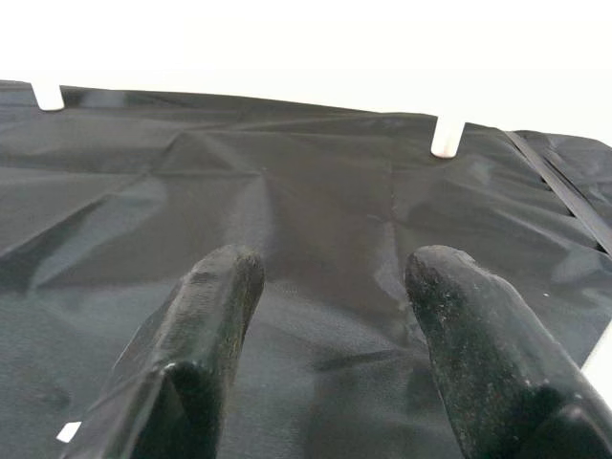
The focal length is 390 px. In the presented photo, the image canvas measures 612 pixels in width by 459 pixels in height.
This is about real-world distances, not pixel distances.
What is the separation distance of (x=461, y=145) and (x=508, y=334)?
41.5 cm

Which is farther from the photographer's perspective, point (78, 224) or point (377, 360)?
point (78, 224)

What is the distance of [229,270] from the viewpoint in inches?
3.07

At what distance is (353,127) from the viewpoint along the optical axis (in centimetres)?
46.2

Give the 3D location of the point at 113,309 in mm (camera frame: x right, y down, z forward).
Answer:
(-95, 41, 189)

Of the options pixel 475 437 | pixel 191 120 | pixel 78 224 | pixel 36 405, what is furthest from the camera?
pixel 191 120

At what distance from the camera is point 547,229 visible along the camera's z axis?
284mm

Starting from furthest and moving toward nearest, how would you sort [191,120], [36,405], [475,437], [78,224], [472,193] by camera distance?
[191,120] > [472,193] > [78,224] > [36,405] > [475,437]

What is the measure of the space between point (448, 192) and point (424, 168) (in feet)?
0.165

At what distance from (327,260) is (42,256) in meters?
0.160

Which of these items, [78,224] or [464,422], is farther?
[78,224]

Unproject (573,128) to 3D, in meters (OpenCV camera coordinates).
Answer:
(0.355, -0.130, 0.514)

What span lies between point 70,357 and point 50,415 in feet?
0.085

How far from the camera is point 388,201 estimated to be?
0.305 meters

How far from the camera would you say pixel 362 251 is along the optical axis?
24.4 centimetres

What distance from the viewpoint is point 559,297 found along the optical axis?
0.228m

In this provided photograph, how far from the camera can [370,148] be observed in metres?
0.401

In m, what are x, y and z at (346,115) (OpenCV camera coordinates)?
(0.052, -0.145, 0.506)

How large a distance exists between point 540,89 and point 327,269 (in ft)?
1.474

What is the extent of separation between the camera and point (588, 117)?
1.656ft

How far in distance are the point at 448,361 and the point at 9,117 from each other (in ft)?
1.776

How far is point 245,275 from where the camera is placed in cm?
8.1

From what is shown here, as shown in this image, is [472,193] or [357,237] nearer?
[357,237]
